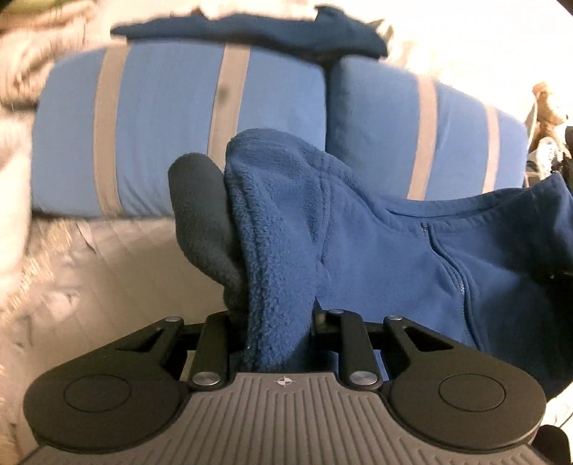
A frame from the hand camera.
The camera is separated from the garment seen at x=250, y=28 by 36 cm.
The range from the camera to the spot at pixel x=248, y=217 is 10 cm.
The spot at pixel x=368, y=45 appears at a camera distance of 39 cm.
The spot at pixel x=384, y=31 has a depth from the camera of 43 cm.
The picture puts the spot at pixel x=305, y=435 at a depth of 4 cm.
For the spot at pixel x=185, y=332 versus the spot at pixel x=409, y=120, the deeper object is the spot at pixel x=409, y=120.
